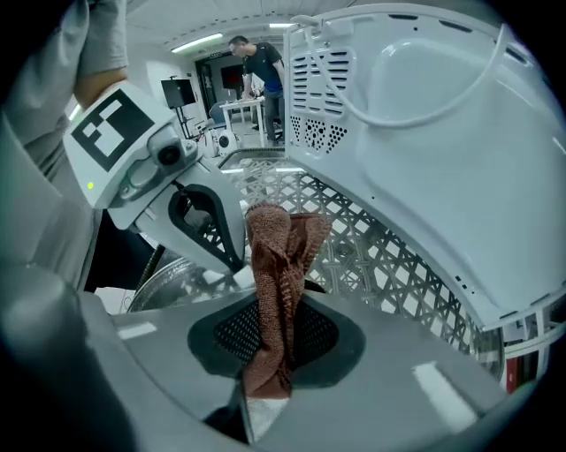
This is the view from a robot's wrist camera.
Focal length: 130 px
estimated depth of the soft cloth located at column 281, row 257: 8.9 cm
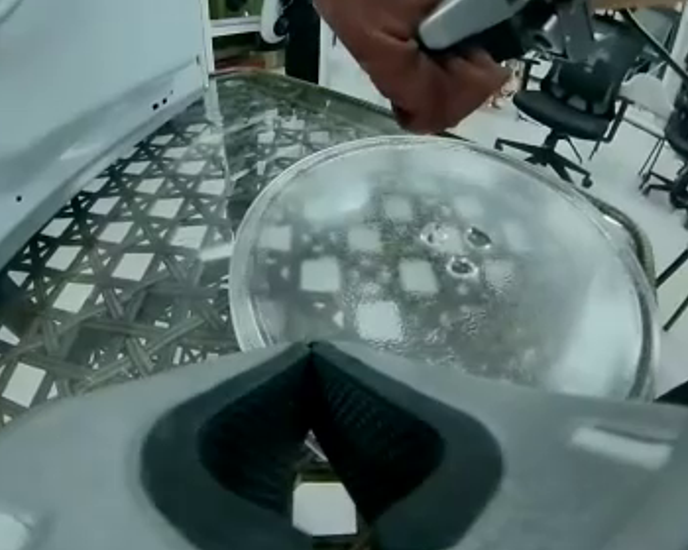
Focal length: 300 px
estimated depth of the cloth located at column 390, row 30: 14.4 cm
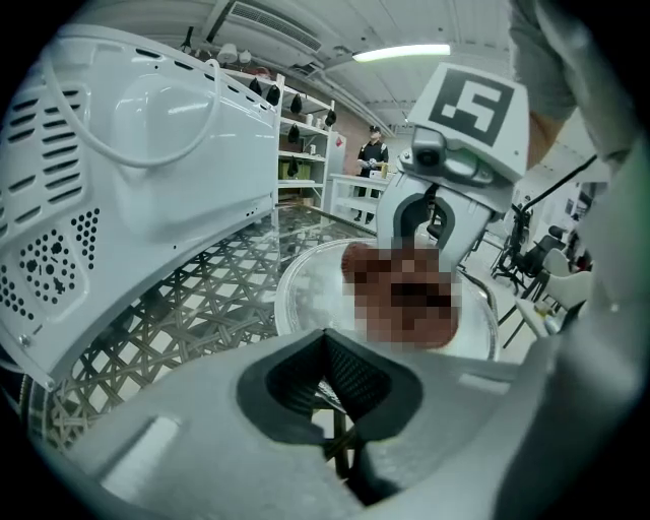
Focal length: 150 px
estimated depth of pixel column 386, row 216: 14.2 cm
